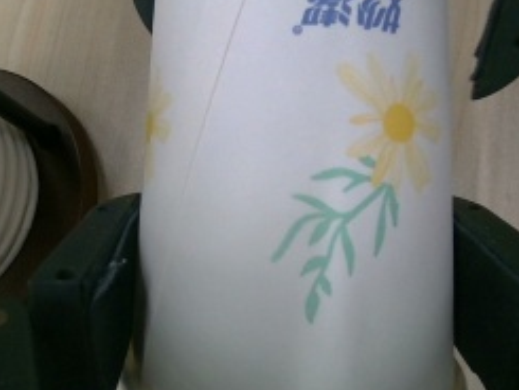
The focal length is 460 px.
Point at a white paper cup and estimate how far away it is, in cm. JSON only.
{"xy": [291, 357], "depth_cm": 5.5}
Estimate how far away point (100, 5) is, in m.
0.18
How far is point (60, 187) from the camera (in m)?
0.15
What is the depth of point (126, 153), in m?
0.16
